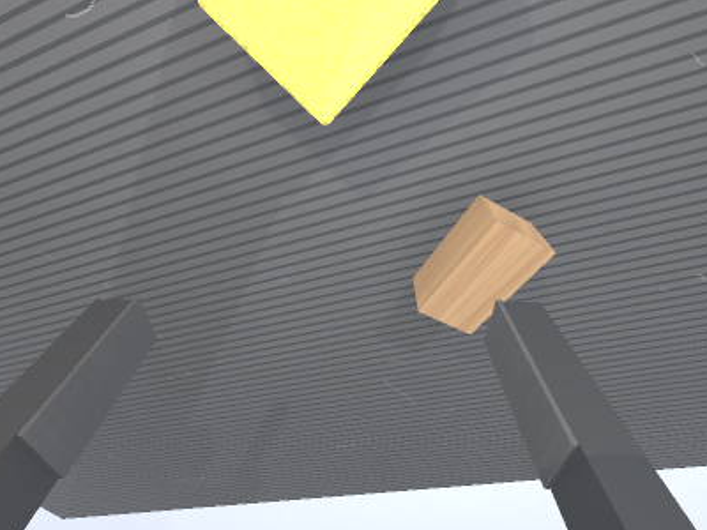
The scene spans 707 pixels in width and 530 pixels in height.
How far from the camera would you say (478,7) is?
5.70 inches

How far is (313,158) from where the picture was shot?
0.19 metres

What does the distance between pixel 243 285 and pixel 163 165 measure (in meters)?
0.09

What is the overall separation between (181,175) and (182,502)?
475mm

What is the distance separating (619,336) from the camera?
25.5cm

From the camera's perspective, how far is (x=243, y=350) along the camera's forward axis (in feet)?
0.93

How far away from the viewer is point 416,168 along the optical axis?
0.19 metres

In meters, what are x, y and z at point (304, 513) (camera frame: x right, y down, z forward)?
(-0.340, 1.673, 2.374)

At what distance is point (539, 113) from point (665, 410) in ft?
0.98

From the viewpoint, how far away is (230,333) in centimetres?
27.0

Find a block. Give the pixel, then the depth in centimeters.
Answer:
[479,265], 18.4 centimeters

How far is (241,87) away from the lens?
0.17 m

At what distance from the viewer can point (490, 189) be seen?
0.19 meters

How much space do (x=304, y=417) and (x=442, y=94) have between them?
11.85 inches

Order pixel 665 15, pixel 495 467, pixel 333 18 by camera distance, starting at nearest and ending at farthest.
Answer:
pixel 333 18
pixel 665 15
pixel 495 467

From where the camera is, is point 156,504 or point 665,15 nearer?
point 665,15

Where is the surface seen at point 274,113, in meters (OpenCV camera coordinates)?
(-0.042, -0.080, 0.173)

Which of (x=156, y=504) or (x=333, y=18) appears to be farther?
(x=156, y=504)
